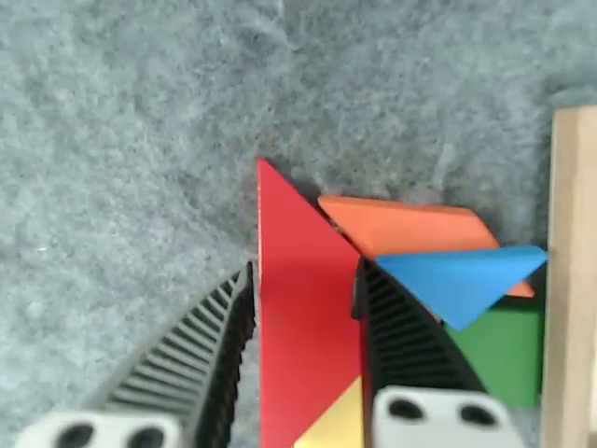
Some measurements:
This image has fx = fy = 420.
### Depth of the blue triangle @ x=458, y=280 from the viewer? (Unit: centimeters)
approximately 13.0 centimeters

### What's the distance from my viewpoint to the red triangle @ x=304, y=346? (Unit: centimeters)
approximately 13.6 centimeters

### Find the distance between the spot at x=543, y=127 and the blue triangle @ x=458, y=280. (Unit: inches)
approximately 2.1 inches

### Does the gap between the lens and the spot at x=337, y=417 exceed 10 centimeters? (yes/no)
yes

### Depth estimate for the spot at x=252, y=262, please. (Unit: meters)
approximately 0.139 meters

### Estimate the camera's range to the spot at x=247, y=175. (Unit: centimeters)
approximately 13.2 centimeters

